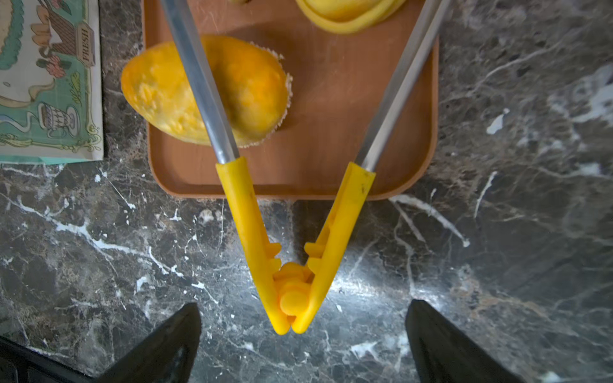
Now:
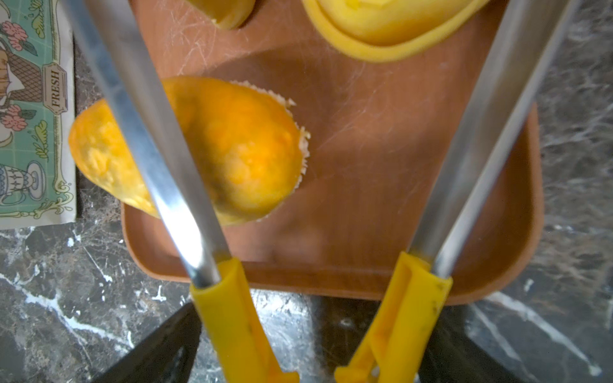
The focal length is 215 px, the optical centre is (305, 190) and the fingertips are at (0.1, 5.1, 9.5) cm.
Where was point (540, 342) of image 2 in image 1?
[437, 229]
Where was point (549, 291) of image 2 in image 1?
[444, 195]
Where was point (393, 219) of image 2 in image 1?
[351, 151]
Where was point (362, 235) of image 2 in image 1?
[329, 162]
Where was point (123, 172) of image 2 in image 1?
[164, 100]
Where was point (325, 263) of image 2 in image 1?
[302, 182]
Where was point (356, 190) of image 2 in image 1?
[327, 129]
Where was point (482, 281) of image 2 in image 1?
[399, 185]
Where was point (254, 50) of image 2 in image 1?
[256, 22]
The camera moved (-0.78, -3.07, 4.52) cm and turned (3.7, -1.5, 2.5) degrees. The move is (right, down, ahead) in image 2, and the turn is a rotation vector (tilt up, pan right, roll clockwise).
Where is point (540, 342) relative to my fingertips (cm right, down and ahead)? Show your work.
Match in image 1: (437, 229)
Lens distortion: small
Without the rotation = (437, 229) rotated by (-3.7, 1.5, -2.5) degrees = (449, 238)
Parallax in y = 238 - 342 = -104 px
Pixels from centre = 238 - 190 = 48 px
Depth = (focal length · move down - pixels from centre · move ahead) / parallax = (215 · (-3.07) - 48 · 4.52) / (-104) = (-660.05 - 216.96) / (-104) = -877.01 / (-104) = 8.4 cm
Right of the camera ≈ 9.2 cm
Down from the camera ≈ 5.6 cm
From the fingertips = (right, down, depth) - fingertips = (9.2, 5.6, 8.4) - (0.1, 5.1, 9.5) = (9.1, 0.5, -1.1) cm
If I closed now, would that point be between the fingertips? no
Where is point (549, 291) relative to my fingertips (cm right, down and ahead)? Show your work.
Match in image 1: (444, 195)
Lens distortion: small
Without the rotation = (444, 195) rotated by (-3.7, 1.5, -2.5) degrees = (453, 203)
Parallax in x = 453 - 549 = -96 px
Pixels from centre = 453 - 305 = 148 px
Depth = (focal length · move right - pixels from centre · move ahead) / parallax = (215 · (-0.78) - 148 · 4.52) / (-96) = (-167.7 - 668.96) / (-96) = -836.66 / (-96) = 8.7 cm
Right of the camera ≈ 9.9 cm
Down from the camera ≈ 3.8 cm
From the fingertips = (right, down, depth) - fingertips = (9.9, 3.8, 8.7) - (0.1, 5.1, 9.5) = (9.8, -1.3, -0.8) cm
If I closed now, would that point be between the fingertips? no
